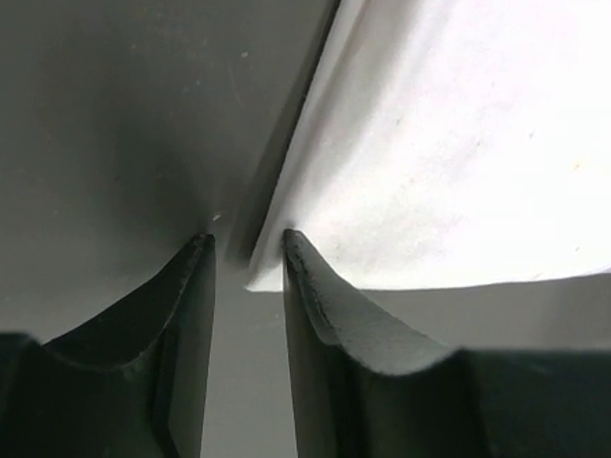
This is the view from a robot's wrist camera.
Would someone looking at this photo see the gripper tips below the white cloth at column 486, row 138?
yes
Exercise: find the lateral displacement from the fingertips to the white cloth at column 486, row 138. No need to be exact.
right 8 cm
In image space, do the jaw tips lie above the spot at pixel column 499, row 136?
no
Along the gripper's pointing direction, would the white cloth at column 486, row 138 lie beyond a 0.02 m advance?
yes
